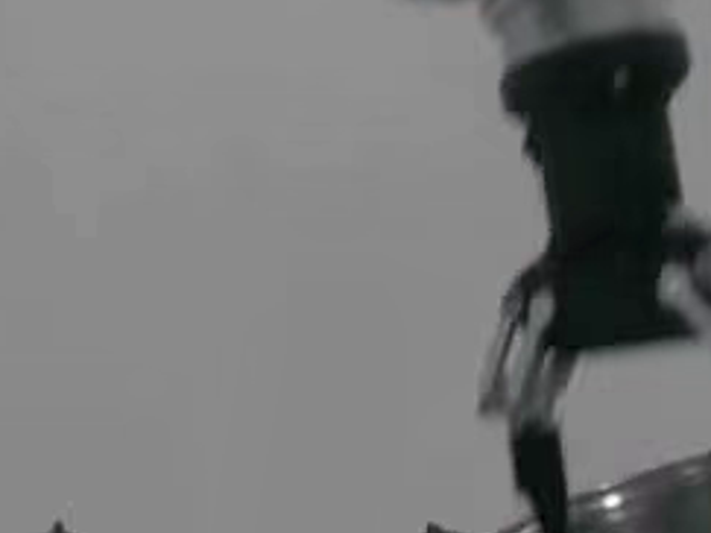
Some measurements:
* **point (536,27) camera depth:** 0.37 m.
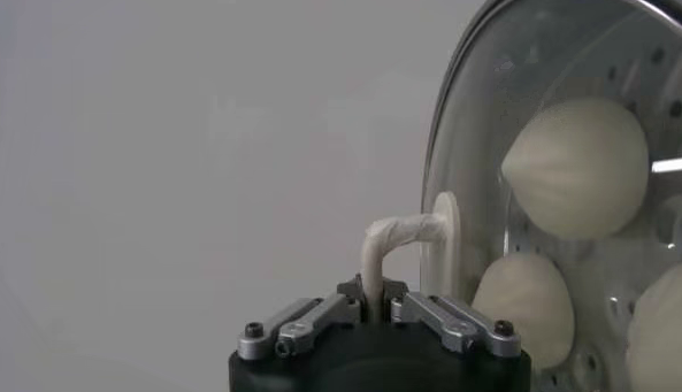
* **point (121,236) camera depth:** 0.50 m.
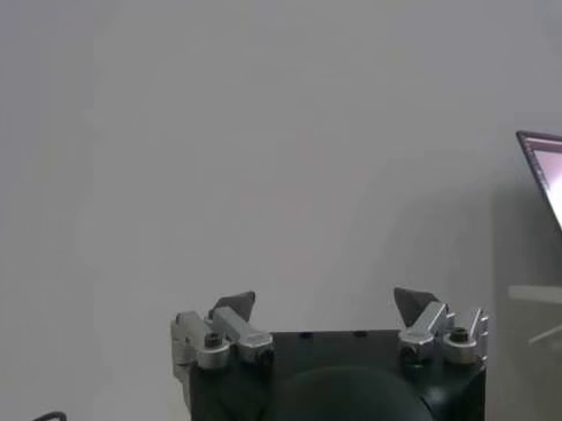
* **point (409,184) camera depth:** 0.66 m.
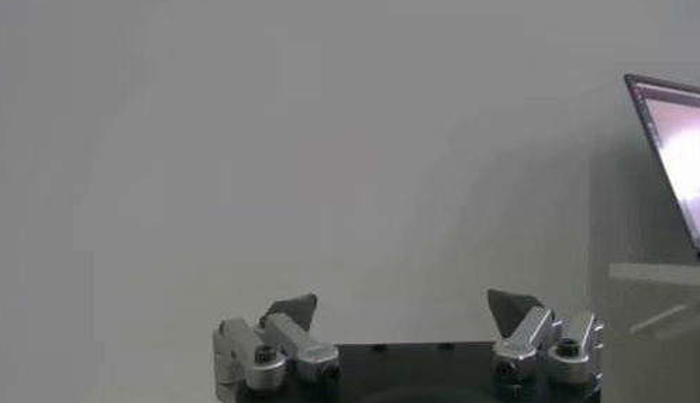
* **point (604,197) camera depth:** 0.69 m.
